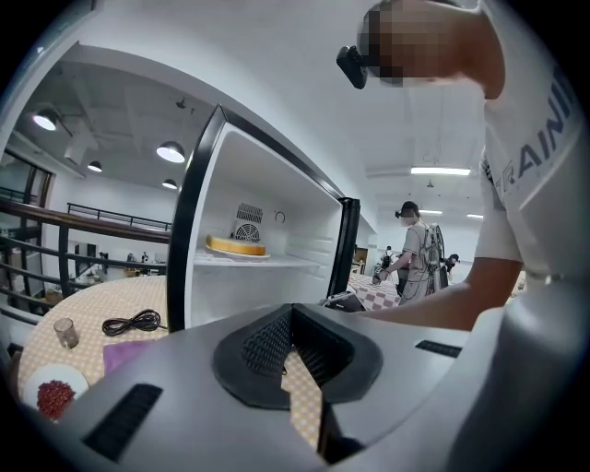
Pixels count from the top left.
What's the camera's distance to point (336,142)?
2.194 meters

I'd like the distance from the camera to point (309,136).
1.609 meters

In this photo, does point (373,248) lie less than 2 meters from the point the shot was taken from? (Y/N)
N

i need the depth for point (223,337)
0.059 meters

